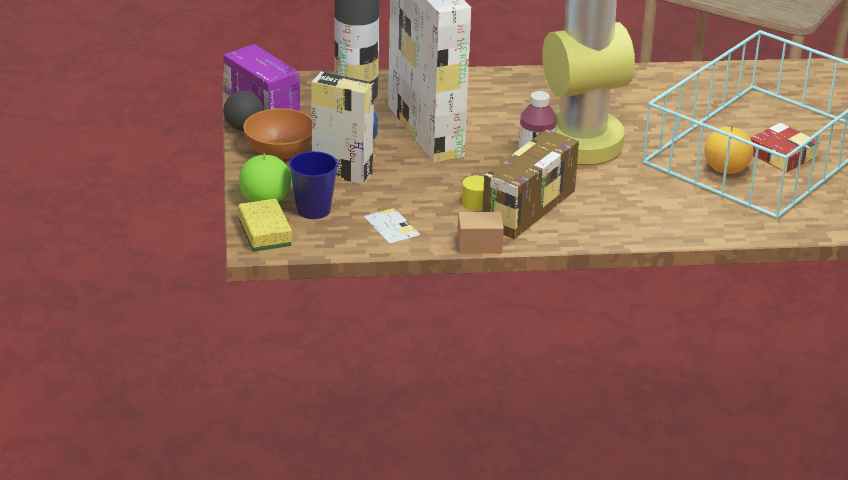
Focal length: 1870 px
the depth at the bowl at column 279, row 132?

About 10.2 feet

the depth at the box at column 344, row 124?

About 9.7 feet

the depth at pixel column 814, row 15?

About 14.6 feet

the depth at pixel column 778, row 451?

About 12.5 feet

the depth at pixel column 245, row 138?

About 10.2 feet

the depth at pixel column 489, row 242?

About 9.3 feet

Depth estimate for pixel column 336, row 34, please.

About 10.4 feet

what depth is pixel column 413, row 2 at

About 9.9 feet

